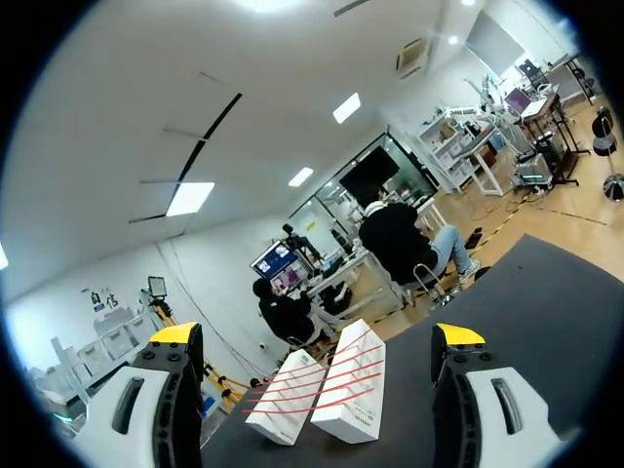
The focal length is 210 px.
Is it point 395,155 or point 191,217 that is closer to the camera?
point 191,217

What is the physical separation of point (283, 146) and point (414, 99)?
3.27m

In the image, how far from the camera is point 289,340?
1.89m

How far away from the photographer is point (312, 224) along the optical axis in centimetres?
551.5

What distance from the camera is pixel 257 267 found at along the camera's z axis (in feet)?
9.03

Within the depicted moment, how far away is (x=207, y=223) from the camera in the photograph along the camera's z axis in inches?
134.79

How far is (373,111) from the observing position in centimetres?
393.9

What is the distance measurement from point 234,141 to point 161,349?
8.504 feet

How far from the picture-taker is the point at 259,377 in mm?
2299

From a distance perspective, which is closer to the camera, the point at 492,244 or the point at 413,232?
the point at 413,232

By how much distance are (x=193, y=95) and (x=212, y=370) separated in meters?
2.66

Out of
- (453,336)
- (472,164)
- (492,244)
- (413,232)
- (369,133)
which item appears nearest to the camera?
(453,336)

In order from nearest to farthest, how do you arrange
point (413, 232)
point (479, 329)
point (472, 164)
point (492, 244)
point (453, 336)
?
point (453, 336) < point (479, 329) < point (413, 232) < point (492, 244) < point (472, 164)

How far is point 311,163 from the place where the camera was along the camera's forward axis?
15.100 feet

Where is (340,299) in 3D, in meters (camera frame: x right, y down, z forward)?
(0.376, 0.994, 3.223)

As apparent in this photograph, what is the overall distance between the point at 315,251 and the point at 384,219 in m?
2.42

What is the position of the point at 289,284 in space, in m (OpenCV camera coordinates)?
(-0.383, 0.615, 2.707)

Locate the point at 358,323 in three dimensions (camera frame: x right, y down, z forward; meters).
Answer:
(0.098, 0.203, 0.458)

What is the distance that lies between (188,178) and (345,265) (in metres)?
2.07

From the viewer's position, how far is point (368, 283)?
11.682 ft

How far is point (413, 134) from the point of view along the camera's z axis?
381.5 centimetres

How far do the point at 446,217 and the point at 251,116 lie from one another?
3347 mm

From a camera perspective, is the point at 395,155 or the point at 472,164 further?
the point at 395,155
